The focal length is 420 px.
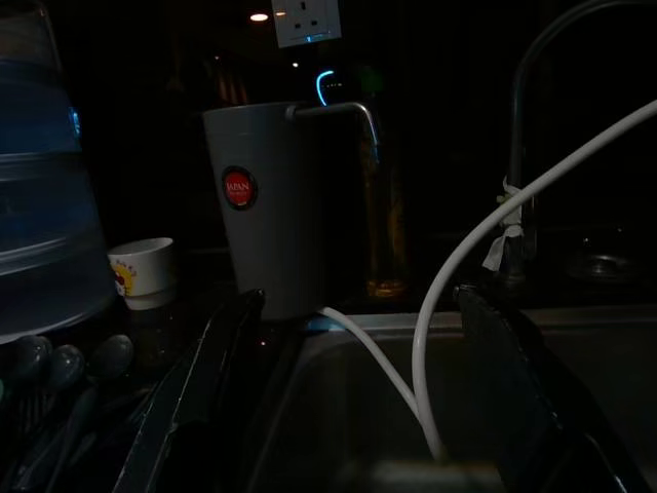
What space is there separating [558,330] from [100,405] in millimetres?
480

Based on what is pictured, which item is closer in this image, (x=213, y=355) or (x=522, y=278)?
(x=213, y=355)

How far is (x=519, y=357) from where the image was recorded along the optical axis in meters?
0.075

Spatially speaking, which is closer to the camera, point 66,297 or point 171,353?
point 171,353

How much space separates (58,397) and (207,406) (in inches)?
15.81

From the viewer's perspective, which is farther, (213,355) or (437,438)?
(437,438)

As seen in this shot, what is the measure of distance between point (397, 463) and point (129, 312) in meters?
0.399

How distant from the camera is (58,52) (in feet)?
1.792

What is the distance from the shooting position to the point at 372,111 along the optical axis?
38.3cm

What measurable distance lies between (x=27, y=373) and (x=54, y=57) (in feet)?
1.278

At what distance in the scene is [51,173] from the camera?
1.671 ft

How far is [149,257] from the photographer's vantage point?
0.548 metres

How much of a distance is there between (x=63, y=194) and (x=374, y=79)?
1.366 ft

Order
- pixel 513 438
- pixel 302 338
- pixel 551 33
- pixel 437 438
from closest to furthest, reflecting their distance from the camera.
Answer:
pixel 513 438 → pixel 437 438 → pixel 551 33 → pixel 302 338

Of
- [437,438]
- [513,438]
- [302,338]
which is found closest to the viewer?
[513,438]

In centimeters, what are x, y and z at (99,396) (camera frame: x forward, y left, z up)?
(37.7, 20.7, -15.0)

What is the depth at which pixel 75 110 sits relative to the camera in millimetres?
576

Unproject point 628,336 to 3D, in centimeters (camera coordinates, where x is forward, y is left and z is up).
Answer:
(45.9, -34.0, -11.5)

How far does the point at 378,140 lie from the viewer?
384mm

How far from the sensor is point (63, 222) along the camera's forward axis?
20.59 inches

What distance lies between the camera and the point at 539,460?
6.9 cm

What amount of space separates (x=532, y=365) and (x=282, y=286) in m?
0.427

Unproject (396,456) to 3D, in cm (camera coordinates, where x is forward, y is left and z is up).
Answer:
(50.4, -8.7, -27.3)
